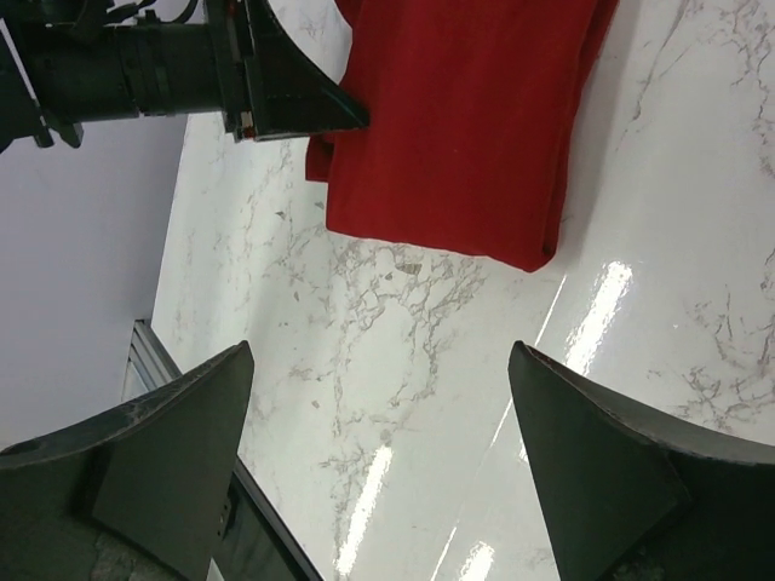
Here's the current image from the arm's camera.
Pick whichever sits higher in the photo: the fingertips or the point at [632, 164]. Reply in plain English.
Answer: The point at [632, 164] is higher in the photo.
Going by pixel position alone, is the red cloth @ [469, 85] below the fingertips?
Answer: No.
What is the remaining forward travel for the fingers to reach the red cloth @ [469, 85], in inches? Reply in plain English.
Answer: Estimated 7.6 in.
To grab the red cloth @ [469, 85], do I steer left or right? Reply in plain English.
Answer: The red cloth @ [469, 85]? right.
